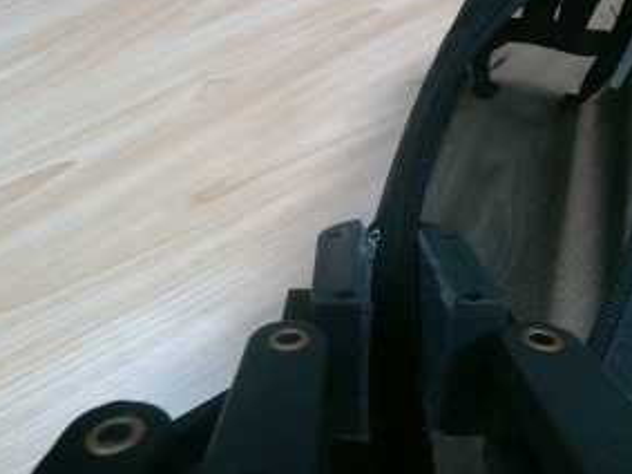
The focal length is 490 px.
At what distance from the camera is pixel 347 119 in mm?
225

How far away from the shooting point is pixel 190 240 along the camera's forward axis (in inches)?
7.69

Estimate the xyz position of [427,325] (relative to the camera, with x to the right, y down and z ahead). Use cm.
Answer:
(2.0, 1.6, 8.7)

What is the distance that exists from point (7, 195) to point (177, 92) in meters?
0.09

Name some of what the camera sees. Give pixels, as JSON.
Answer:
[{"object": "pouch", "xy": [550, 171]}]

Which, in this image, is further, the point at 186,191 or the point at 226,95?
the point at 226,95

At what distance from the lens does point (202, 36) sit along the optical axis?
265 mm

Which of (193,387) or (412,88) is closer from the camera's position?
(193,387)

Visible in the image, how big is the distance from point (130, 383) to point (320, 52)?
0.18 metres

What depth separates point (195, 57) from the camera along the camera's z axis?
0.26 m

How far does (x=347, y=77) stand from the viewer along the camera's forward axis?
0.789 ft

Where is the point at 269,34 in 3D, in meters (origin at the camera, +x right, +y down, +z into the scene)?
(-0.025, -0.108, 0.262)

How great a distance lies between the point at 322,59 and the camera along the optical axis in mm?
249

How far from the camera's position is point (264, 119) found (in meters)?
0.23

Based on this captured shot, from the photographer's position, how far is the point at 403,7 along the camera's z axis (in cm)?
26.9

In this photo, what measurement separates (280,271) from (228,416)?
0.13 m

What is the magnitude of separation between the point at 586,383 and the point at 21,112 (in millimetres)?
265
